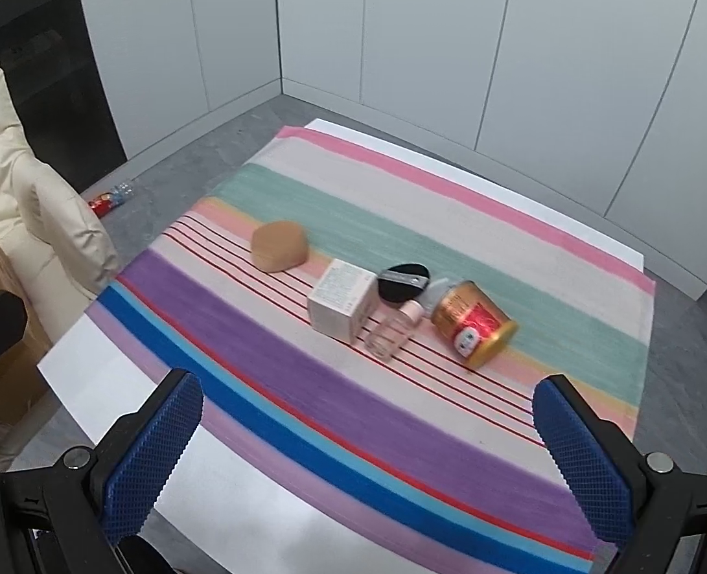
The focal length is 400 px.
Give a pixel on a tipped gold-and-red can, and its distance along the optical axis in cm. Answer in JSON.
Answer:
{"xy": [472, 323], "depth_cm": 32.7}

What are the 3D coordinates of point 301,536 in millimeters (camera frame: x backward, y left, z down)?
(-266, 42, 195)

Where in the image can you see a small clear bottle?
[394, 332]

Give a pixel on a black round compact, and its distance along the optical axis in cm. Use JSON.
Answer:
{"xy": [404, 281], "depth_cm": 38.3}

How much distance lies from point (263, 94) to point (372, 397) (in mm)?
1522

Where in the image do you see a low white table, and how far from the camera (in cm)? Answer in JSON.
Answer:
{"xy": [260, 500], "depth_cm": 28.2}

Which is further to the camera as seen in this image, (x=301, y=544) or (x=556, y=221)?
(x=556, y=221)

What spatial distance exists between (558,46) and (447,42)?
1.115 ft

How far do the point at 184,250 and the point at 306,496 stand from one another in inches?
11.81

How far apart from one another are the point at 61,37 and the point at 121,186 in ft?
1.825

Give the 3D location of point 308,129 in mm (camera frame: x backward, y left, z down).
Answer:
(-589, 71, -246)

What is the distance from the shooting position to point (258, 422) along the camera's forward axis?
0.323 metres

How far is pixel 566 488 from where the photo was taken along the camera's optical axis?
28.1cm

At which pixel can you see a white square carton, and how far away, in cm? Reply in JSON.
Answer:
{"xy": [342, 299], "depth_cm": 33.8}

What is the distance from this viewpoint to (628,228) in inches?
39.19

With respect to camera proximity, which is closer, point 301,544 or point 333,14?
point 301,544

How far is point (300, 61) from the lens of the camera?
1.398 metres

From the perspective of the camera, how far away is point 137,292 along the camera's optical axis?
0.397 m

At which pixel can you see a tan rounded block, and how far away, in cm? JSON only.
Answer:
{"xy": [279, 245], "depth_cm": 41.8}

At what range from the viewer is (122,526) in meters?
0.062

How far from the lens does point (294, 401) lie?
336 mm

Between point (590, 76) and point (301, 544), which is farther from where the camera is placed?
point (590, 76)

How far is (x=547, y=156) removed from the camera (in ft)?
3.414
